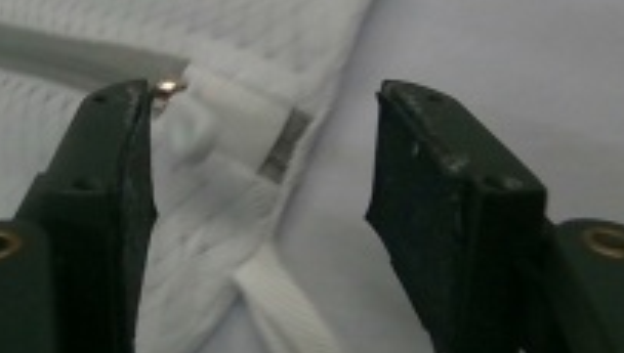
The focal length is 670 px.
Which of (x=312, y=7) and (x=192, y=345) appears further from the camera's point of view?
(x=312, y=7)

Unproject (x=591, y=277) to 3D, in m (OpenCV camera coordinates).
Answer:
(0.027, 0.010, 0.069)

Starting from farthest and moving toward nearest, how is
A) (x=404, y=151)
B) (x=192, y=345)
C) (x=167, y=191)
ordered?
(x=167, y=191), (x=192, y=345), (x=404, y=151)

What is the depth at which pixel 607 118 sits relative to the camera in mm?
138

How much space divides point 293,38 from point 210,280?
65mm

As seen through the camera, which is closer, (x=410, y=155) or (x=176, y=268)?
(x=410, y=155)

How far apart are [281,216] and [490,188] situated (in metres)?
0.061

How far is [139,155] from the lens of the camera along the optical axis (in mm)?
91

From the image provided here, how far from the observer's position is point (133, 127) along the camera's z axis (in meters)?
0.089

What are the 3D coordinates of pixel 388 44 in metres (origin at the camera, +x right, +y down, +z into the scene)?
(0.018, -0.031, 0.160)

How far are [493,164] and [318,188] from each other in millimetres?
56

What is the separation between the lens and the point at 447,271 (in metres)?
0.082

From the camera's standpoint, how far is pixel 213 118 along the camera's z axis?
0.493ft

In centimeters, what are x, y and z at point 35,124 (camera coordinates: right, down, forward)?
(-7.6, -1.4, 17.5)

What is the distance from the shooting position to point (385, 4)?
6.50 inches

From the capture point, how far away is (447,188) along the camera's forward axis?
80 millimetres

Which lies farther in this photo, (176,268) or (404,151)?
(176,268)

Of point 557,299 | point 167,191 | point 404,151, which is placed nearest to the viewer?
point 557,299

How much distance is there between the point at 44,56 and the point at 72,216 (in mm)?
131

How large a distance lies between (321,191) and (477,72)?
0.047 meters

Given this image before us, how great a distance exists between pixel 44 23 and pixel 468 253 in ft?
0.509

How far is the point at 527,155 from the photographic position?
139mm

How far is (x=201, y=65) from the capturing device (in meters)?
0.163
